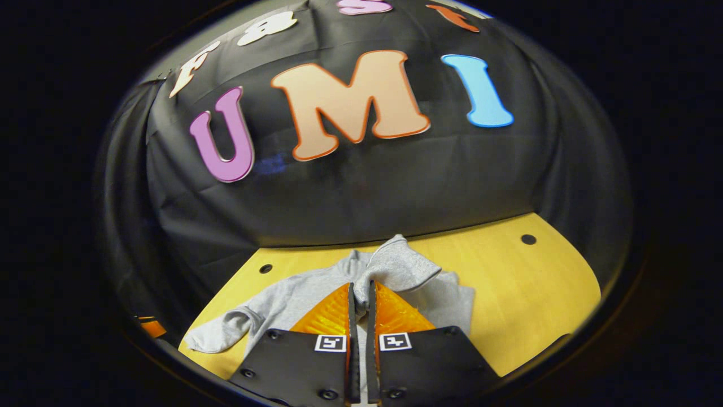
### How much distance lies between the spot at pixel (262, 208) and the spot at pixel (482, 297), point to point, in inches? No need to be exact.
roughly 26 in

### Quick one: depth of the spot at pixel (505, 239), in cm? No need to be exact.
It's 40 cm away.

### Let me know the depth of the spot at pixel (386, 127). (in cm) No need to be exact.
Somewhere near 44 cm.

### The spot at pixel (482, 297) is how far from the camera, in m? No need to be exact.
I'd estimate 0.26 m.

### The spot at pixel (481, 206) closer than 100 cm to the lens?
Yep.

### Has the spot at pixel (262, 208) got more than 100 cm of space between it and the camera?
Nope.

